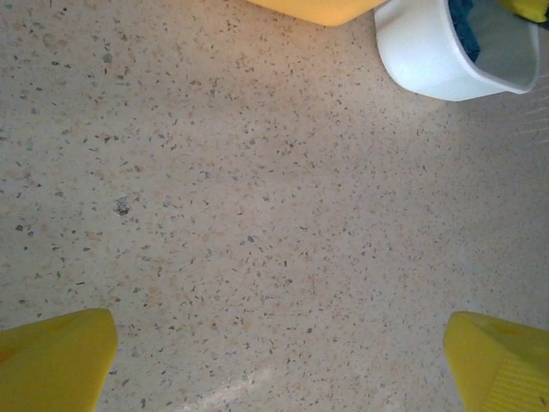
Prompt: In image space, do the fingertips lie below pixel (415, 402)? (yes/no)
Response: no

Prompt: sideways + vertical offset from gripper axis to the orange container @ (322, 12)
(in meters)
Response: 0.026 to the right; 0.086 up

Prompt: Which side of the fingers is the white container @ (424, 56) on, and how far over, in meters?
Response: 0.101 to the right

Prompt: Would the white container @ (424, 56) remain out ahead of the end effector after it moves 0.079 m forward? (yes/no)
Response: yes

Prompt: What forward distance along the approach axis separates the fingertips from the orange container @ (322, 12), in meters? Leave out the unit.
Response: 0.175

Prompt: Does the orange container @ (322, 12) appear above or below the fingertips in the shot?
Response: above

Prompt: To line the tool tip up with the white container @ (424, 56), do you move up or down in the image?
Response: up

